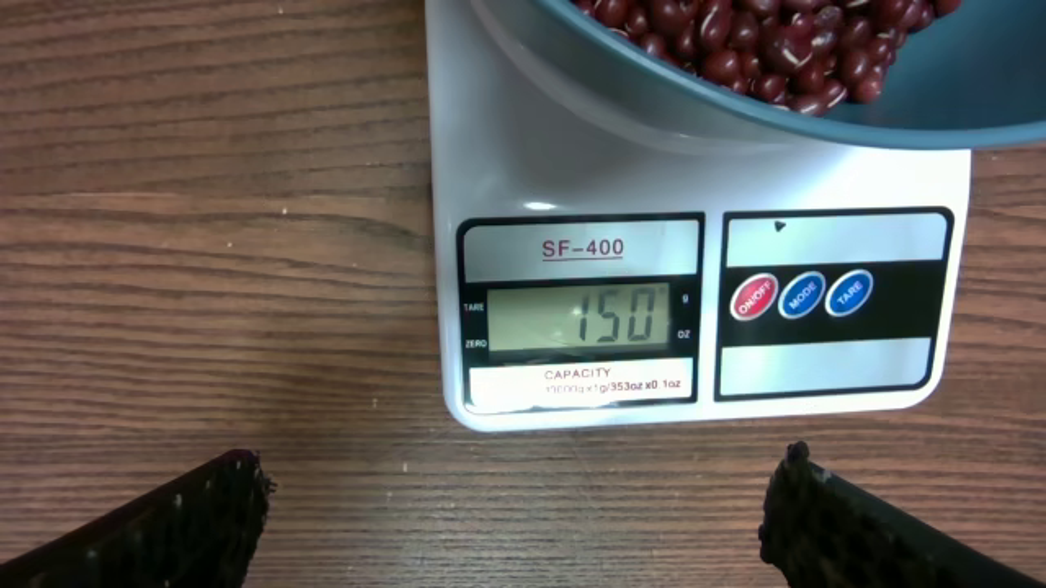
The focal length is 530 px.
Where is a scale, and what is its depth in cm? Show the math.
Pixel: (687, 188)
Opposite edges: (435, 216), (966, 198)
Span in pixels = sqrt((966 - 435)**2 + (216 - 198)**2) = 531 px
Real span ~ 15.3 cm
Depth = focal length * real span / span in pixels = 530 * 15.3 / 531 = 15.3 cm
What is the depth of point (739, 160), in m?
0.15
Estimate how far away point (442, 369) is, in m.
0.15
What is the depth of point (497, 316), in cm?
14.9
